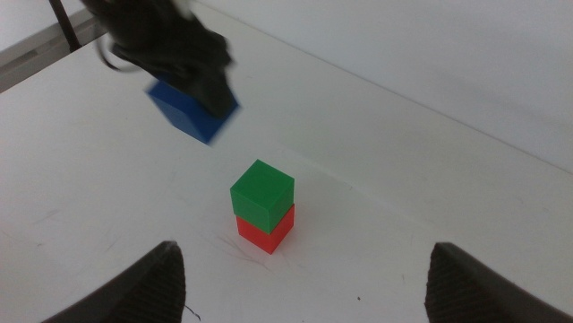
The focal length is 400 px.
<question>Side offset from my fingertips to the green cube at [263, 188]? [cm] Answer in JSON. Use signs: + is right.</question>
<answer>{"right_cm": -3.0}</answer>
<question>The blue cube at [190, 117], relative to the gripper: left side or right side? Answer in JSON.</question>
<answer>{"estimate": "left"}</answer>
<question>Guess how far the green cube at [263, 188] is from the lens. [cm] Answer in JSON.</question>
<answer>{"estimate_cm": 42.6}</answer>
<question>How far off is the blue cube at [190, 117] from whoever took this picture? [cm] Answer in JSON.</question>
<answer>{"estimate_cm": 32.2}</answer>
